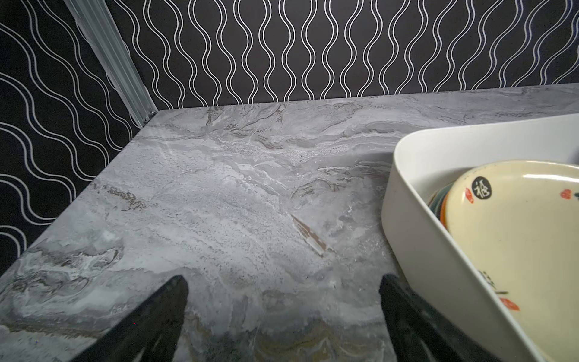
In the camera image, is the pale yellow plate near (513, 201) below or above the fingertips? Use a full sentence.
In the camera image, the pale yellow plate near (513, 201) is above the fingertips.
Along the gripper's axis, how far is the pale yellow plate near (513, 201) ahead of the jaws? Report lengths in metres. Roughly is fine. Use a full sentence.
The approach-axis offset between the TCP and the pale yellow plate near (513, 201) is 0.08m.
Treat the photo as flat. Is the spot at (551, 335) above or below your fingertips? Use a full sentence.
In the photo, the spot at (551, 335) is below the fingertips.
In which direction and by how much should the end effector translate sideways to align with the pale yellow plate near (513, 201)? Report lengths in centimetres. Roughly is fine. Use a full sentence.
Seen from the wrist camera, the pale yellow plate near (513, 201) is offset from the fingertips by 20cm right.
